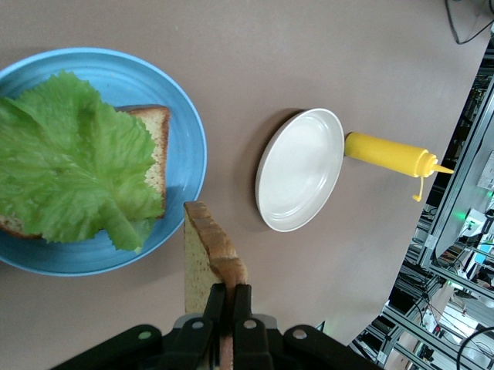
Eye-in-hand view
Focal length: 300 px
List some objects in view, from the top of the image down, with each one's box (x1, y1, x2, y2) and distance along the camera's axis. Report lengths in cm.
1. blue plate: [0, 48, 207, 276], 25.5 cm
2. green lettuce leaf: [0, 72, 162, 251], 22.9 cm
3. white oval plate: [255, 109, 344, 232], 48.5 cm
4. yellow mustard bottle: [344, 133, 454, 201], 48.3 cm

